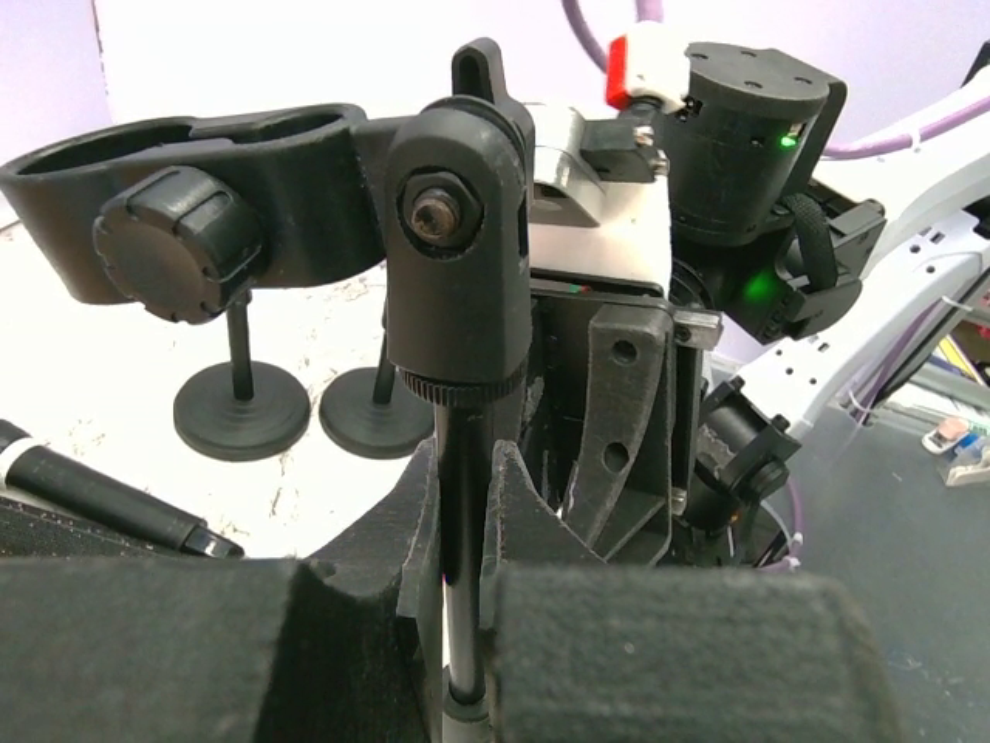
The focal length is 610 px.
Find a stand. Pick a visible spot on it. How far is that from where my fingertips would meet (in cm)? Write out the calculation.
Where the fingertips would meet: pixel (472, 456), depth ≈ 14.9 cm
Stand: pixel (242, 410), depth ≈ 51.6 cm
Ahead = object depth − fingertip depth = 51.6 − 14.9 = 36.7 cm
Right of the fingertips ≈ -21.4 cm
Down from the fingertips ≈ 0.8 cm
Total distance = √(ahead² + right² + down²) = √(36.7² + (-21.4)² + 0.8²) = 42.5 cm
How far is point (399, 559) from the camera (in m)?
0.08
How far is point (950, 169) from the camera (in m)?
0.32
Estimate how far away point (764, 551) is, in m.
0.57
